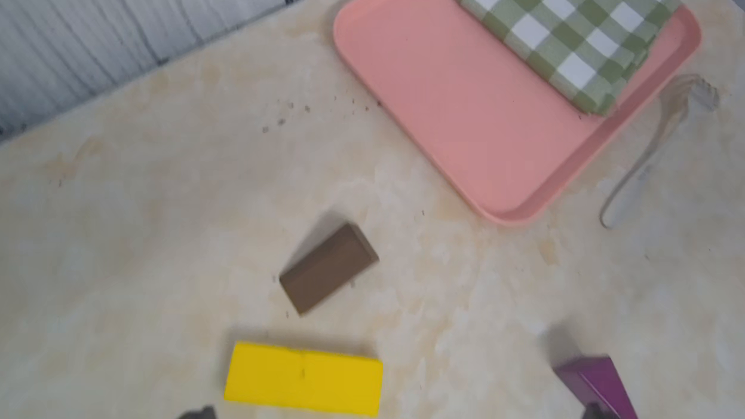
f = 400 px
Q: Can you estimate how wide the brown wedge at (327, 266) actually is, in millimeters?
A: 29mm
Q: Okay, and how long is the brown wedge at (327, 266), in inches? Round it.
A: 2in
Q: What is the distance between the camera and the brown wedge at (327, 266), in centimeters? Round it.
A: 26cm
